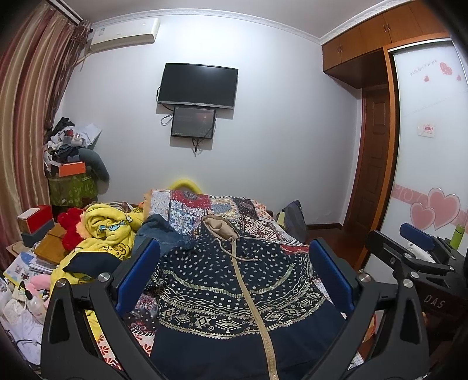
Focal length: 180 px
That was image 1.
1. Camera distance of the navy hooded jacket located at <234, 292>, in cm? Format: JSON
{"answer_cm": 39.7}
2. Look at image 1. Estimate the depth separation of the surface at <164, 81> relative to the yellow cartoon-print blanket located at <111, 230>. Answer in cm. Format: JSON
{"answer_cm": 81.6}
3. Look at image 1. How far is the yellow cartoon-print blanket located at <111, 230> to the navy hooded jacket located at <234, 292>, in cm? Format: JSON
{"answer_cm": 49.2}
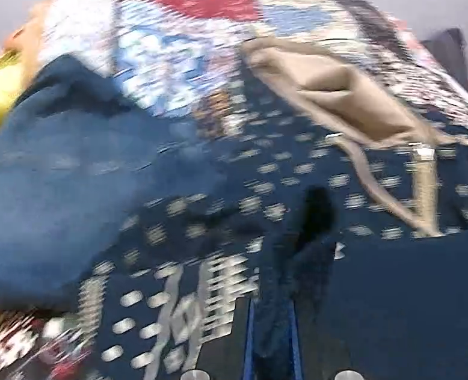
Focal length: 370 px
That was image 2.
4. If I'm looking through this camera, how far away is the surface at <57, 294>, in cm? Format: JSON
{"answer_cm": 24.1}
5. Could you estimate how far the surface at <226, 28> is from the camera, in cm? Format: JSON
{"answer_cm": 54.2}
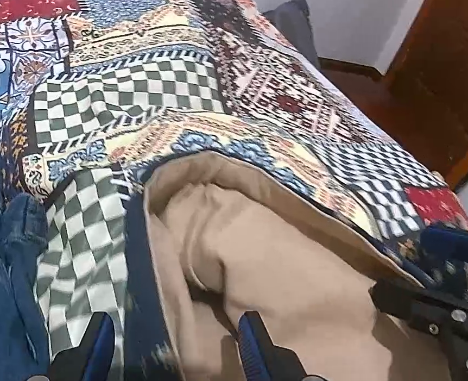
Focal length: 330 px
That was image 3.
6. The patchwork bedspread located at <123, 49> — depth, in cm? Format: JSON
{"answer_cm": 33.8}
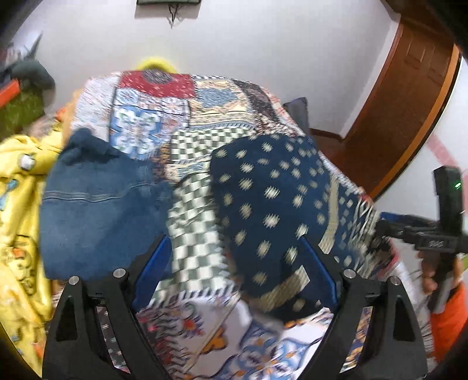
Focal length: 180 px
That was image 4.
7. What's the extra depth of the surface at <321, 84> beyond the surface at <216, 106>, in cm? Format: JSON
{"answer_cm": 88.0}
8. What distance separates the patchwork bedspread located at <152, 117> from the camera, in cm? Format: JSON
{"answer_cm": 37.7}
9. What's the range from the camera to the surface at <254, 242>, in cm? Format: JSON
{"answer_cm": 16.0}
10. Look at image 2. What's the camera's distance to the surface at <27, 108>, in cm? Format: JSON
{"answer_cm": 34.0}
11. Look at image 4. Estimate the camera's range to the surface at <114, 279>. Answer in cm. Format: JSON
{"answer_cm": 6.1}
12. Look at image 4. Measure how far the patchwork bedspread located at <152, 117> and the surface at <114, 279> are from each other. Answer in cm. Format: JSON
{"answer_cm": 40.7}
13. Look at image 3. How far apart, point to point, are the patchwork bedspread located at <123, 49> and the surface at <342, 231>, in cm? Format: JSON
{"answer_cm": 30.7}
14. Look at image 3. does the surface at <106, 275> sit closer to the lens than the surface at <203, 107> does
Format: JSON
{"answer": true}
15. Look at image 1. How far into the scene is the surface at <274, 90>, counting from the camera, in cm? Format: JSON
{"answer_cm": 163.7}
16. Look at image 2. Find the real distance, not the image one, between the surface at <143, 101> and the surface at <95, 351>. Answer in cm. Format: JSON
{"answer_cm": 33.3}
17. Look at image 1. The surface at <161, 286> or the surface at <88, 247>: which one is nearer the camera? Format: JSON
{"answer": "surface at <161, 286>"}
